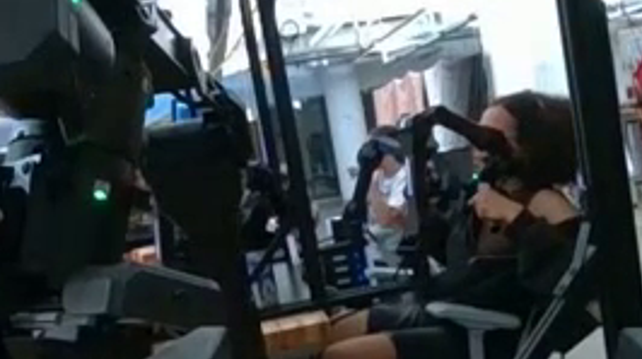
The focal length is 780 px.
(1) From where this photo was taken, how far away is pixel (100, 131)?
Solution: 34.8 cm.
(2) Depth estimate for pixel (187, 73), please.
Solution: 53.1 cm.
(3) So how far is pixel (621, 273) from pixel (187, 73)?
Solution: 45.8 cm.
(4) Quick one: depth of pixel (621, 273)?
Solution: 73.4 cm.
